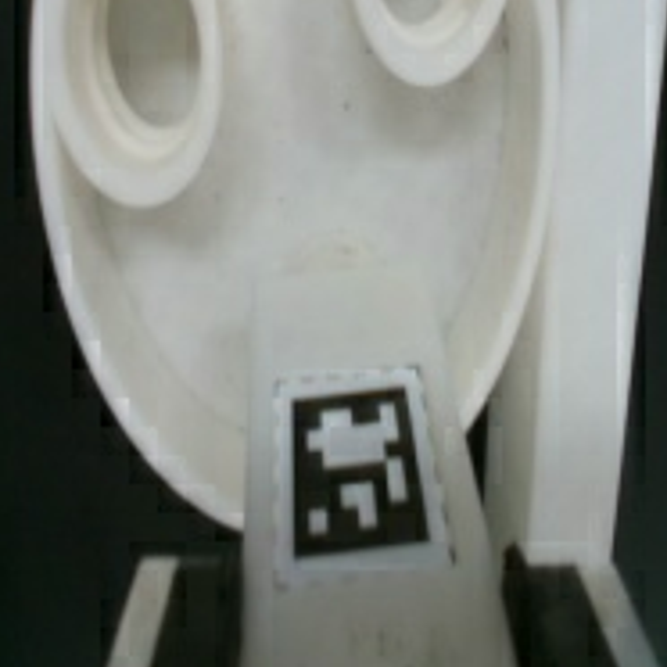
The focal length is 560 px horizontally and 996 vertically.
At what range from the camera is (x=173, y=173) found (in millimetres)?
119

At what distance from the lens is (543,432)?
0.129 meters

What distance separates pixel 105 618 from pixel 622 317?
0.143 metres

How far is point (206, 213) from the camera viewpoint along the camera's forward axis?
135mm

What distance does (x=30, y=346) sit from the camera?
146 millimetres

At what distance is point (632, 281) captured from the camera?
12.2cm

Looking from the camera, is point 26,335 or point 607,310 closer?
point 607,310

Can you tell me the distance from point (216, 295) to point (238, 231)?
0.010 metres

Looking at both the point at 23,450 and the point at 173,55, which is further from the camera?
the point at 23,450

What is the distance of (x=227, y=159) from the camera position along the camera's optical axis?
134 mm

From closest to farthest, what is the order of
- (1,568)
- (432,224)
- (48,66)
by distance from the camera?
(48,66) → (432,224) → (1,568)

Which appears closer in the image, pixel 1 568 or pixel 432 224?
pixel 432 224

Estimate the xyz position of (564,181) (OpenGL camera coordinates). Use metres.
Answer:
(0.048, 0.018, -0.118)

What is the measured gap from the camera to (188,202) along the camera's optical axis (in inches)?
5.28

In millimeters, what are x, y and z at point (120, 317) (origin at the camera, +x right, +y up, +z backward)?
(-49, 2, -130)

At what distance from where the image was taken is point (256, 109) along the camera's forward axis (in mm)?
132

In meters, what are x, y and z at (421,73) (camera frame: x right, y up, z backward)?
(0.019, 0.031, -0.120)

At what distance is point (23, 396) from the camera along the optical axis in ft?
0.489

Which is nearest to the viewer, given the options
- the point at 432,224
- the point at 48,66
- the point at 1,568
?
the point at 48,66

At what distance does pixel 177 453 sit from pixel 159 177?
3.5 cm

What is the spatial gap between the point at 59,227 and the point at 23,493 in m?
0.059
